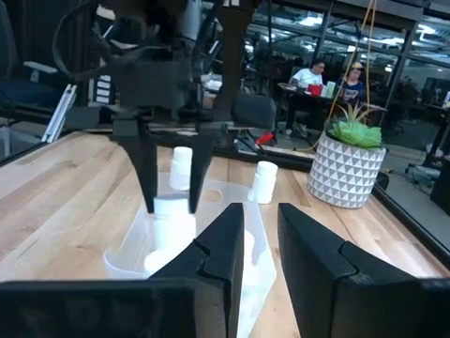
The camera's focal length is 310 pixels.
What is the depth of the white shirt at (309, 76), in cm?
342.2
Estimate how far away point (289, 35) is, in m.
3.791
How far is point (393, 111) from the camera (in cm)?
393.7
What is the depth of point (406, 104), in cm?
389.9
